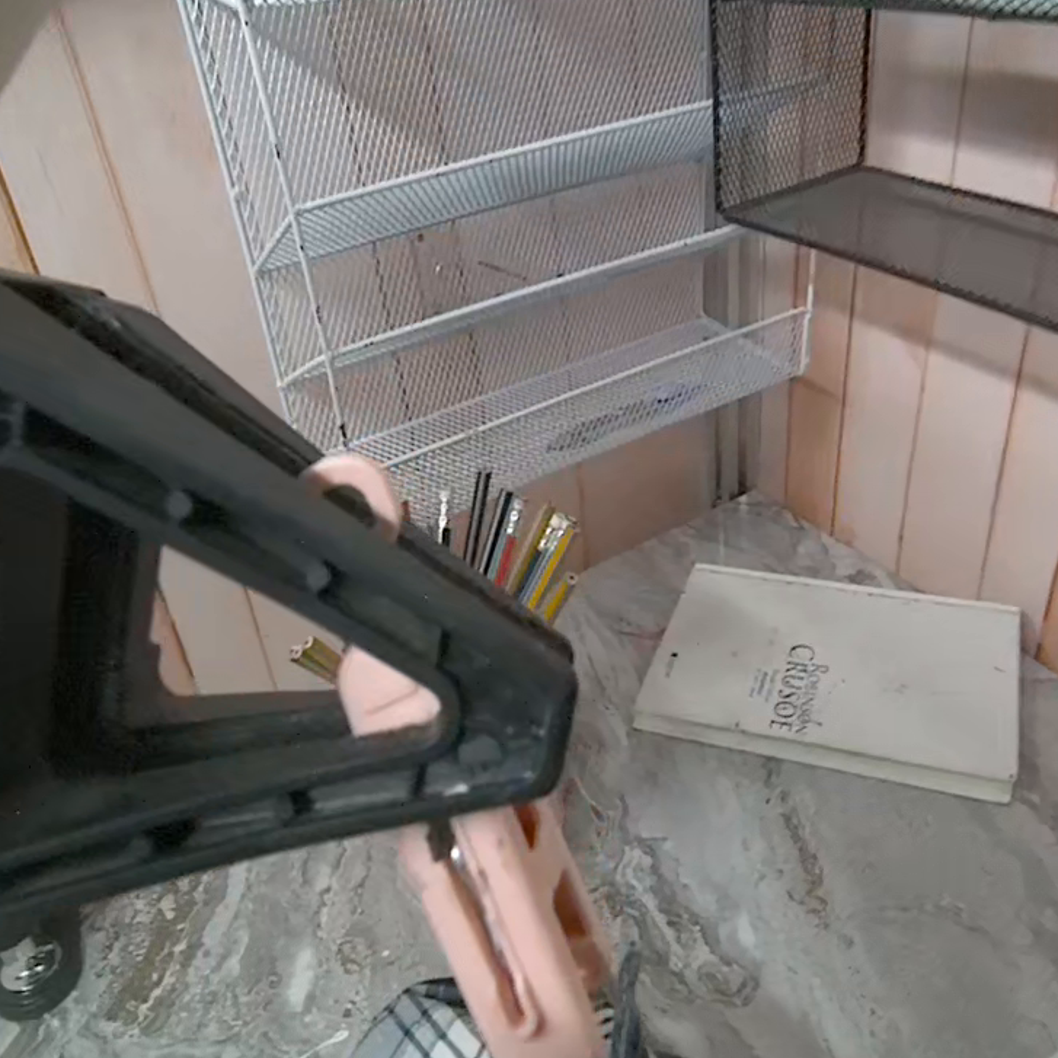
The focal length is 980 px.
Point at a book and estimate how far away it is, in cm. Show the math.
Location: (838, 673)
Opposite edges: (662, 635), (1020, 708)
Apparent size = sqrt((1020 - 662)^2 + (708 - 635)^2) = 365 px
True size ≈ 22.3 cm
Distance = focal length * true size / apparent size = 980 * 22.3 / 365 = 59.9 cm
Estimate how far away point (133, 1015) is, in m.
0.480
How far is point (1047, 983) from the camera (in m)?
0.452
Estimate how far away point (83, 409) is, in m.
0.089
